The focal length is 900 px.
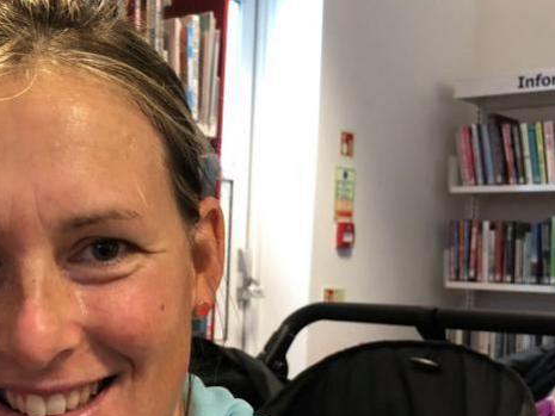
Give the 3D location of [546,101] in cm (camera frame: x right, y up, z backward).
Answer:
(127, 51, -455)

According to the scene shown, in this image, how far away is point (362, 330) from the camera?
13.6 feet

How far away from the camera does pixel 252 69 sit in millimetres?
3986

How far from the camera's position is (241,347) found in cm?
392

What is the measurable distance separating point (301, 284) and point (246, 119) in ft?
2.51

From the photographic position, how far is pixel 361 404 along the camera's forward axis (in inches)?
64.7

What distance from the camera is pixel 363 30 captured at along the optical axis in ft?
13.4

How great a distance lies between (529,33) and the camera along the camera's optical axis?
15.4 ft

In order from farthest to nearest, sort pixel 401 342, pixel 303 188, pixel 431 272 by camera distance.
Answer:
pixel 431 272, pixel 303 188, pixel 401 342

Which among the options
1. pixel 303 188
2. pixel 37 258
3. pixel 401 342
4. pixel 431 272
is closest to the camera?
pixel 37 258

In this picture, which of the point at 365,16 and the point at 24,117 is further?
the point at 365,16

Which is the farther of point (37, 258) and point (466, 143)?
point (466, 143)

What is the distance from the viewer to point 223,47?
2.66m

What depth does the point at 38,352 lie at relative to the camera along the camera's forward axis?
2.18 ft

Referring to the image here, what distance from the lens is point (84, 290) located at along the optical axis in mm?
696

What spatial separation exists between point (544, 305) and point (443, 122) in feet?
3.31

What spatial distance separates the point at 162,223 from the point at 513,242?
3.75m

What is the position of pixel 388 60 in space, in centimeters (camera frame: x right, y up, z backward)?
(50, 68, -424)

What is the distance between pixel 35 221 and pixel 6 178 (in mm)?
40

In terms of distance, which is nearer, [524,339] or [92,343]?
[92,343]

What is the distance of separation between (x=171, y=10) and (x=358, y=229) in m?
1.67

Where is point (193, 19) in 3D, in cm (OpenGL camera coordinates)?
(-24, 54, -257)

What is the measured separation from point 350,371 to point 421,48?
306 cm
